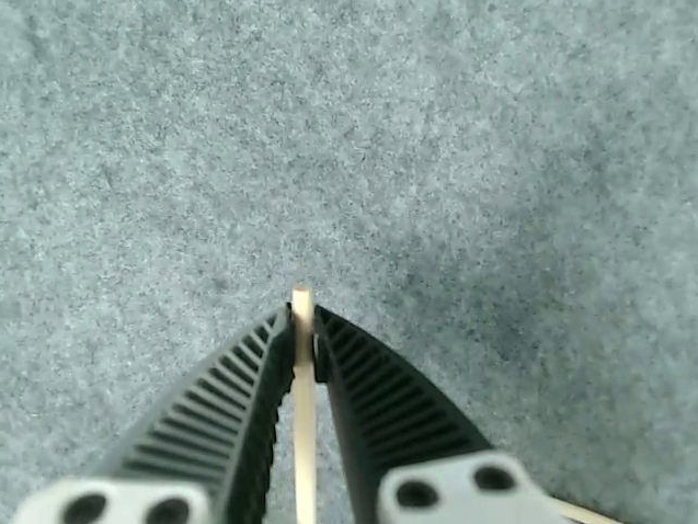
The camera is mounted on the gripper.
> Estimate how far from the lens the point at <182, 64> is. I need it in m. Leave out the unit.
0.188
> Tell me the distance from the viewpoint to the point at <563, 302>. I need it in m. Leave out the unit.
0.201
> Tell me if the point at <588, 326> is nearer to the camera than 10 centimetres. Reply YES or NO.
NO
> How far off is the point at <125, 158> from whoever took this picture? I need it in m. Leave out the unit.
0.191
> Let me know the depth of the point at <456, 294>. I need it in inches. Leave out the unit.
7.8
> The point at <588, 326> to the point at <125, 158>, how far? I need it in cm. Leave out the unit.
19.5
